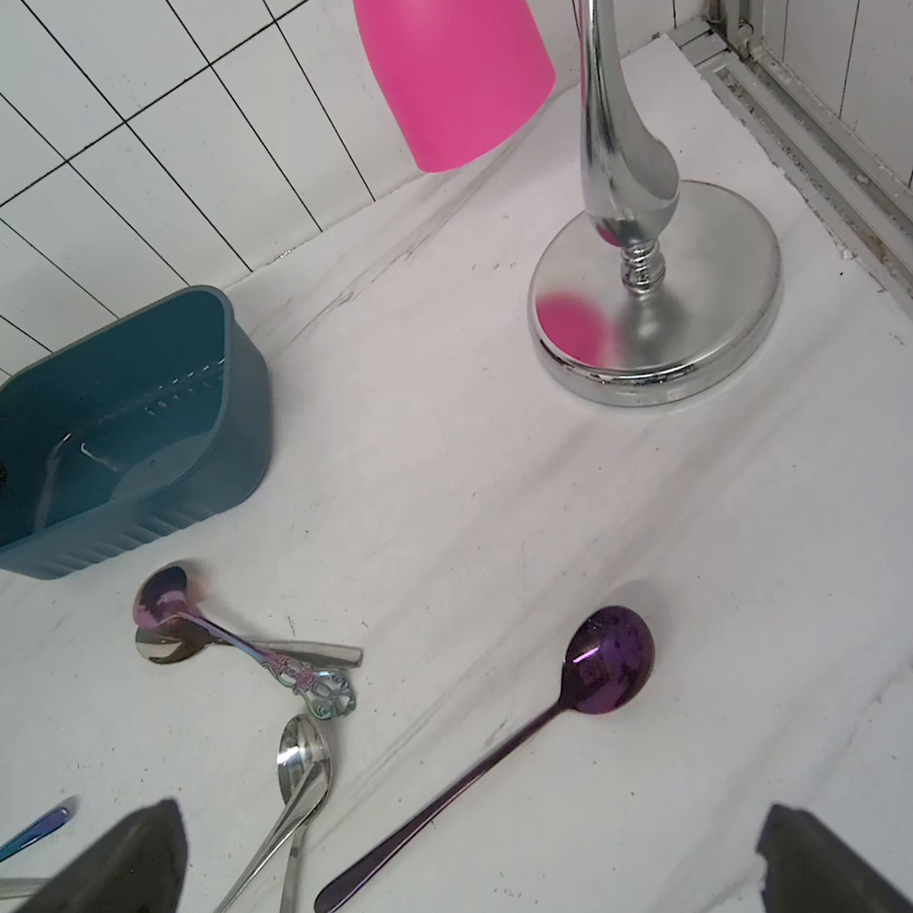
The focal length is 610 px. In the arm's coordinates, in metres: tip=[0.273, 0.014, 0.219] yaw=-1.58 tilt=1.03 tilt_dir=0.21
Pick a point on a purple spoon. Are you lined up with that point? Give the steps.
Purple spoon: at (598, 673)
Where the gripper would land if lowered straight down: (638, 864)
Gap right in the image ≈ -0.006 m
Gap up in the image ≈ 0.071 m
Image right, in the arm's axes = (cos(yaw), sin(yaw)) = (cos(-1.58), sin(-1.58)) = (-0.009, -1.000)
Image up, in the arm's axes = (-sin(yaw), cos(yaw)) = (1.000, -0.009)
Move = gap right × image right + gap up × image up = -0.006 × (-0.009, -1.000) + 0.071 × (1.000, -0.009) = (0.071, 0.005) m
New position = tip + move = (0.273, 0.014) + (0.071, 0.005) = (0.344, 0.019) m
Distance to move = √(0.071² + 0.005²) = 0.071 m
Lined up (within 0.02 m)? 0.071 ≥ 0.02, so no
